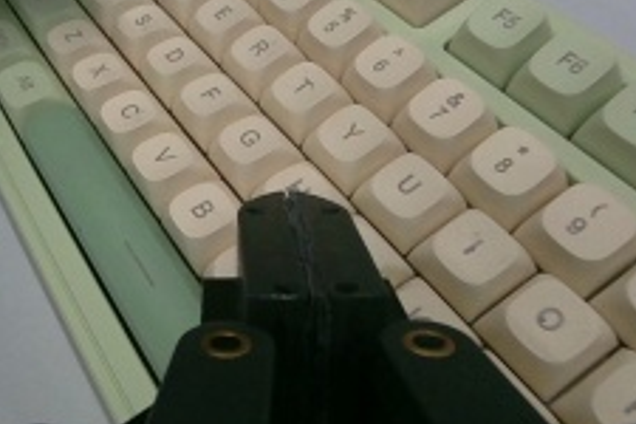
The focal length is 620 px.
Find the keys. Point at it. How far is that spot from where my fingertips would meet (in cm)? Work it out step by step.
Where the fingertips would meet: at (282, 239), depth ≈ 11.2 cm
Keys: at (315, 35), depth ≈ 15.6 cm
Forward = object depth − fingertip depth = 15.6 − 11.2 = 4.4 cm
Right of the fingertips ≈ 1.2 cm
Down from the fingertips ≈ -4.9 cm
Total distance = √(forward² + right² + down²) = √(4.4² + 1.2² + (-4.9)²) = 6.7 cm
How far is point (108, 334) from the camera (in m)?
0.129
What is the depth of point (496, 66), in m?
0.141
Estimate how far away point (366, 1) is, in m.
0.166
